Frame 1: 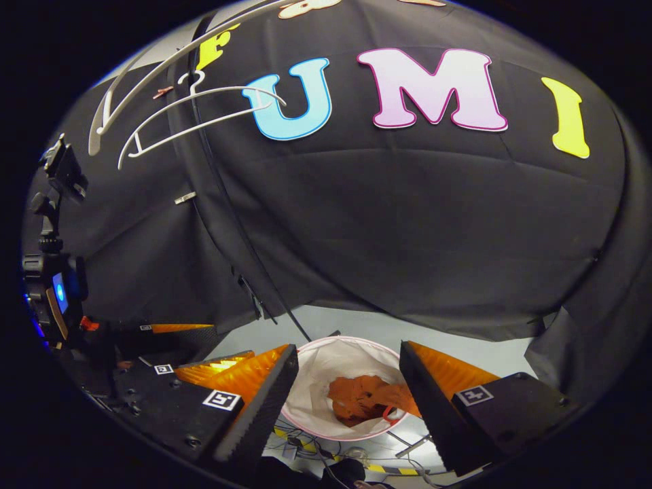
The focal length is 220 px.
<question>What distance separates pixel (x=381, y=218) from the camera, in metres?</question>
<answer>Approximately 0.628 m</answer>
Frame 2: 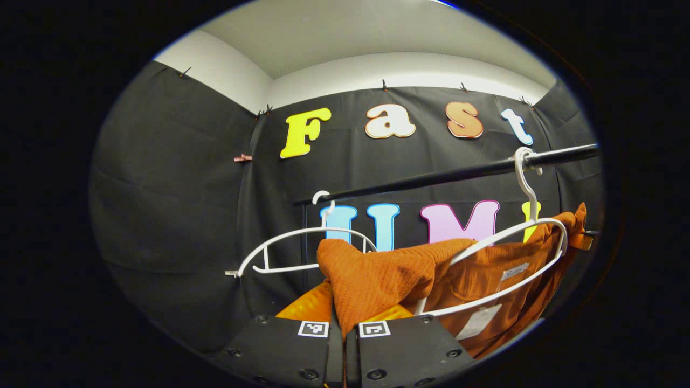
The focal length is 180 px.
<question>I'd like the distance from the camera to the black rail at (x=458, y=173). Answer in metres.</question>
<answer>Approximately 0.174 m</answer>
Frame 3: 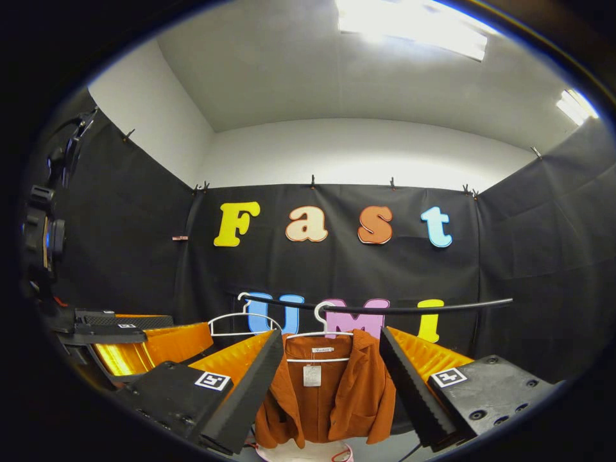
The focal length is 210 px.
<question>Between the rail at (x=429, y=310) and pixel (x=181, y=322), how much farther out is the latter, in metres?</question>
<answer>Approximately 0.640 m</answer>
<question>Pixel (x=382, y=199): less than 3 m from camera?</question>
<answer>Yep</answer>
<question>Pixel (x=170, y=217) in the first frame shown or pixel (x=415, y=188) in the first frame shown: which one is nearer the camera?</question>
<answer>Pixel (x=415, y=188) in the first frame shown</answer>
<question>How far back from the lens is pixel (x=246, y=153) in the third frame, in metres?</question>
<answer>Approximately 1.913 m</answer>
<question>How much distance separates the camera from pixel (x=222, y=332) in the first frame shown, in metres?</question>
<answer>Approximately 1.133 m</answer>
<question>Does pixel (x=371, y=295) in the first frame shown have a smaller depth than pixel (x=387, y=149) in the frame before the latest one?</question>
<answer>Nope</answer>
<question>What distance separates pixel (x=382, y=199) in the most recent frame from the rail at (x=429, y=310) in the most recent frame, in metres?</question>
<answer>Approximately 0.948 m</answer>
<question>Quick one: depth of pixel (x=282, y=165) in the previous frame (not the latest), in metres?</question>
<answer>Approximately 0.840 m</answer>
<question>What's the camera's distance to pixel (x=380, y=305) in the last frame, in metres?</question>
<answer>Approximately 0.919 m</answer>
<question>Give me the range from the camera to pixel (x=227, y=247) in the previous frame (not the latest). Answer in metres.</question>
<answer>Approximately 0.744 m</answer>
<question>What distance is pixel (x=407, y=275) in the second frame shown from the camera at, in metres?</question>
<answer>Approximately 0.103 m</answer>
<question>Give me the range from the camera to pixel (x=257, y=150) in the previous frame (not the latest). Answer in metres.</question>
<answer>Approximately 0.940 m</answer>
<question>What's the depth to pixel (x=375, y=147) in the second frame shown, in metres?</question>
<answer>Approximately 0.701 m</answer>
